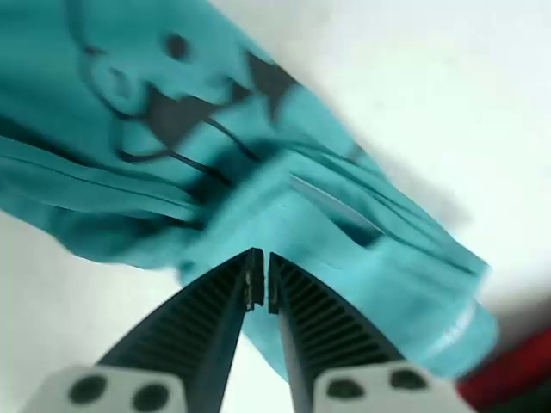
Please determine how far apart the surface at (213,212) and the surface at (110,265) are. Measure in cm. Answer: 6.7 centimetres.
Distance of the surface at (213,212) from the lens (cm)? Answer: 16.8 centimetres.
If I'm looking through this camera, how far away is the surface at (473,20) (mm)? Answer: 159 millimetres.
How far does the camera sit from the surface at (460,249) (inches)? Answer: 7.1 inches.
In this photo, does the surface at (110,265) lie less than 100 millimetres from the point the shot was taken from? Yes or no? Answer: No.
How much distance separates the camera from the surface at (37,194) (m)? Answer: 0.153 metres.
